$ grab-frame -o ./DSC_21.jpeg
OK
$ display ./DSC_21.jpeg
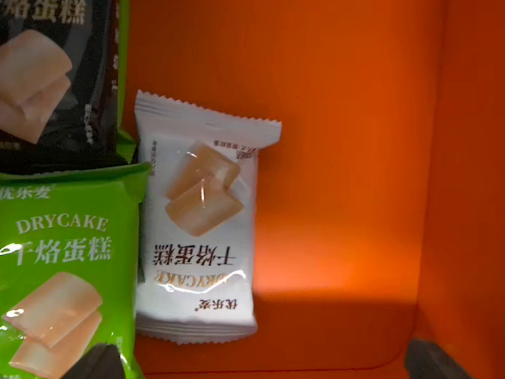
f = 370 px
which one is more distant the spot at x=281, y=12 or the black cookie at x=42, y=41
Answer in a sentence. Measured from the camera, the farther of the spot at x=281, y=12 and the black cookie at x=42, y=41 is the spot at x=281, y=12.
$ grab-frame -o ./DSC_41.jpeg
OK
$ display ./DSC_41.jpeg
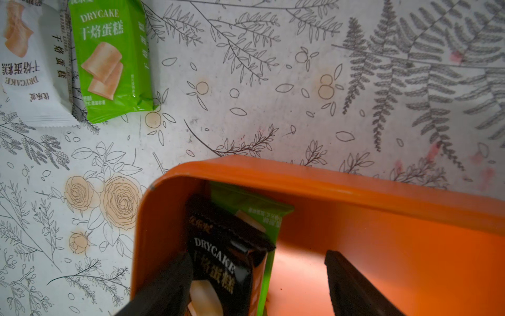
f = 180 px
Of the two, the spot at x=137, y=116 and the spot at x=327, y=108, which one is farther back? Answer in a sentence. Of the spot at x=137, y=116 and the spot at x=327, y=108, the one farther from the camera is the spot at x=137, y=116.
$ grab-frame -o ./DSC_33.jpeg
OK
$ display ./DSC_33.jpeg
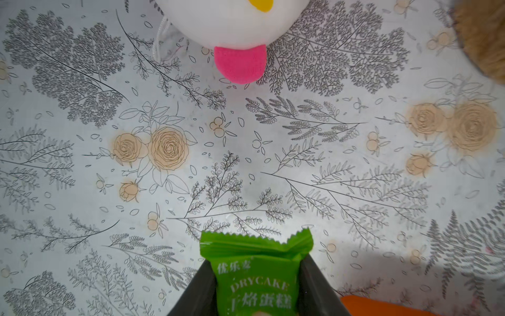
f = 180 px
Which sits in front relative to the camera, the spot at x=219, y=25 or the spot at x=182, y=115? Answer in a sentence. Looking at the spot at x=219, y=25 and the spot at x=182, y=115, what sits nearer the lens is the spot at x=219, y=25.
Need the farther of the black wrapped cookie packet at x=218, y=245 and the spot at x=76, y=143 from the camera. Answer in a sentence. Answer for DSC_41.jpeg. As for the black wrapped cookie packet at x=218, y=245 and the spot at x=76, y=143, the farther away is the spot at x=76, y=143.
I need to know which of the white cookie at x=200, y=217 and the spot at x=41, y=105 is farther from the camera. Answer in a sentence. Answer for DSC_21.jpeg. Of the white cookie at x=200, y=217 and the spot at x=41, y=105, the more distant from the viewpoint is the white cookie at x=200, y=217.
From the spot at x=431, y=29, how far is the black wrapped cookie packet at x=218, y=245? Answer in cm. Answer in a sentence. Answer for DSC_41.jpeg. The black wrapped cookie packet at x=218, y=245 lies at a distance from the spot at x=431, y=29 of about 15.4 cm.
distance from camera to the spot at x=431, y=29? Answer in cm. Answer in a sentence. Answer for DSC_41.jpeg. Looking through the camera, the spot at x=431, y=29 is about 9.5 cm away.
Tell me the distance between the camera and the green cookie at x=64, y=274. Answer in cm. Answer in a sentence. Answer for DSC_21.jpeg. The camera is separated from the green cookie at x=64, y=274 by 12.4 cm.
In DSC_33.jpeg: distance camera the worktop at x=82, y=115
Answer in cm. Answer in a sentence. The camera is separated from the worktop at x=82, y=115 by 17.6 cm.
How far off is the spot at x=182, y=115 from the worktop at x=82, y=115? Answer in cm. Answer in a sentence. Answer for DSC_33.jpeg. The actual distance between the worktop at x=82, y=115 and the spot at x=182, y=115 is close to 10.1 cm.
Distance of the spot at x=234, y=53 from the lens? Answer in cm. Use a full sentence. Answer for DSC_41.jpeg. The camera's distance to the spot at x=234, y=53 comes out to 11.4 cm.
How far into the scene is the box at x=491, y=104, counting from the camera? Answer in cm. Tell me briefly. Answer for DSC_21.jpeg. The box at x=491, y=104 sits 13.9 cm from the camera.
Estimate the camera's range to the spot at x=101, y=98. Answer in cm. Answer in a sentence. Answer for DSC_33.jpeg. From the lens, the spot at x=101, y=98 is about 17.5 cm away.
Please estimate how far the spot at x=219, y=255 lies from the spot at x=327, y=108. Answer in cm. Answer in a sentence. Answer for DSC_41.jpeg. Measured point to point, the spot at x=219, y=255 and the spot at x=327, y=108 are 9.7 cm apart.
